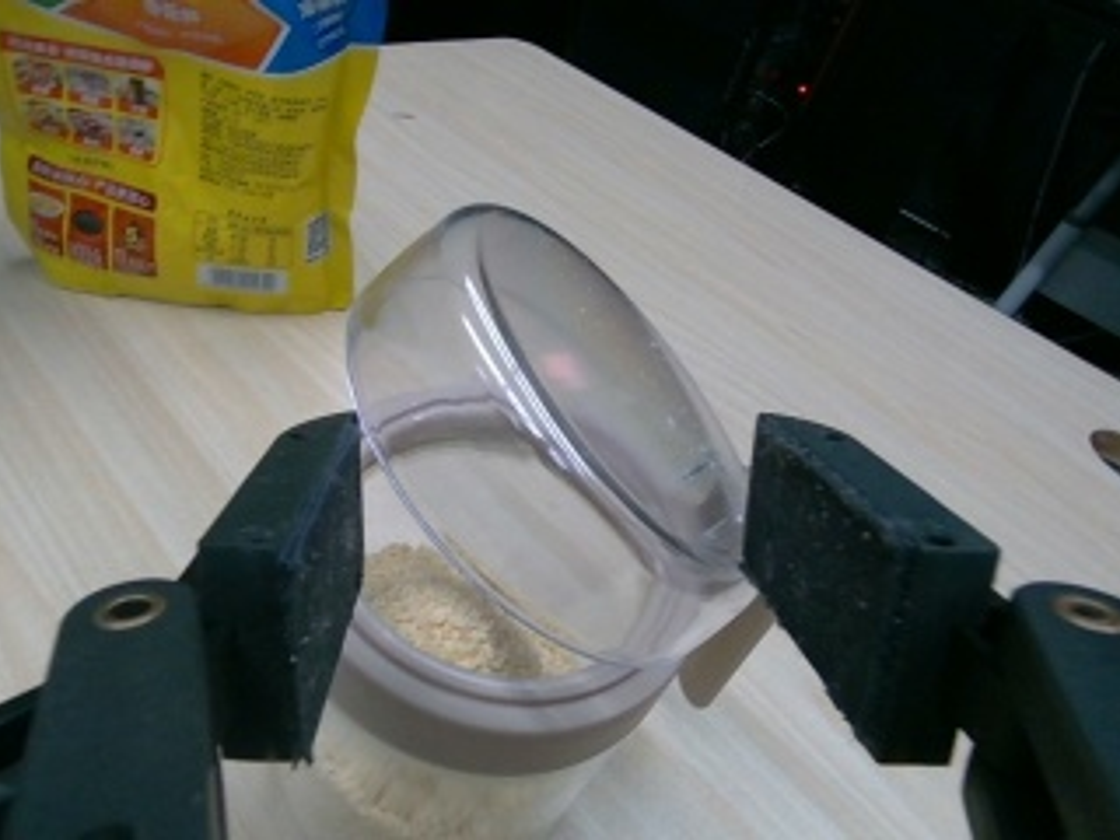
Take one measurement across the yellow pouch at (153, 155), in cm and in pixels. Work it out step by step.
Real size ~ 12.9 cm
Edge pixels: (1, 155), (351, 155)
Size in pixels = 351 - 1 = 350 px
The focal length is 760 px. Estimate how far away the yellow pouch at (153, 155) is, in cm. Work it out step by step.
Depth = focal length * real size / size in pixels = 760 * 12.9 / 350 = 28.0 cm
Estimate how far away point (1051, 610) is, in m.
0.064
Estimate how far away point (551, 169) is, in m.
0.482
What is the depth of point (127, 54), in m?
0.245
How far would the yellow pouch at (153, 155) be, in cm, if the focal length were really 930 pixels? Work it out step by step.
Depth = focal length * real size / size in pixels = 930 * 12.9 / 350 = 34.3 cm
